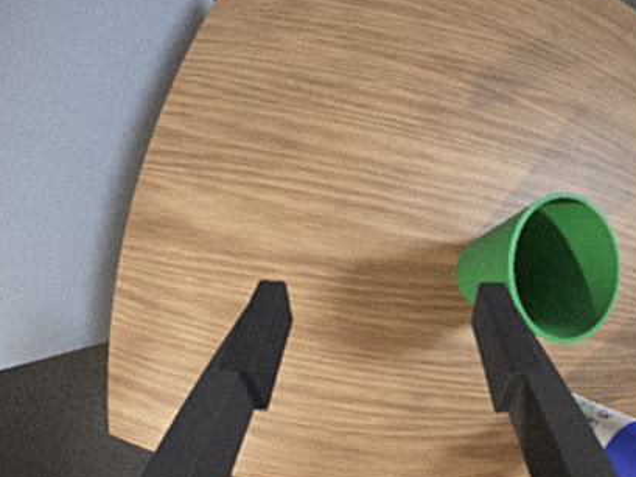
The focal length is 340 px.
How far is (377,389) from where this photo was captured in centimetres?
25.0

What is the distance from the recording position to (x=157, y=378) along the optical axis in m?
0.256

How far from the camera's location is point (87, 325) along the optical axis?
47.9 cm

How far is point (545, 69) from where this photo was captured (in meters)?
0.278

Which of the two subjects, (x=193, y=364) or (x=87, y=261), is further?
(x=87, y=261)

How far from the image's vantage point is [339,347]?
0.835 feet

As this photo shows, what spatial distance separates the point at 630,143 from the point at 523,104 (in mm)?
159

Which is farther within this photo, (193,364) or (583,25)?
(583,25)

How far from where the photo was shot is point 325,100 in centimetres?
27.8

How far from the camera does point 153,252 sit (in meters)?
0.268

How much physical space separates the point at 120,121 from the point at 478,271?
1.804 ft

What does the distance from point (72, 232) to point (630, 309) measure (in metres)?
0.712

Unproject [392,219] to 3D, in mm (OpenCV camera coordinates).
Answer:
(58, -15, 264)

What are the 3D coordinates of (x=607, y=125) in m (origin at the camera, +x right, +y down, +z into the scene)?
(0.313, -0.132, 0.269)

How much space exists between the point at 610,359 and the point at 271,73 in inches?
17.03

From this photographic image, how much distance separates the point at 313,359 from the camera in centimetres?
25.4

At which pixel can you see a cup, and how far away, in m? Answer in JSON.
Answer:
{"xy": [549, 266], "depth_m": 0.213}

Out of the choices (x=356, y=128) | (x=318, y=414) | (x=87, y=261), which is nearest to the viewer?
(x=318, y=414)
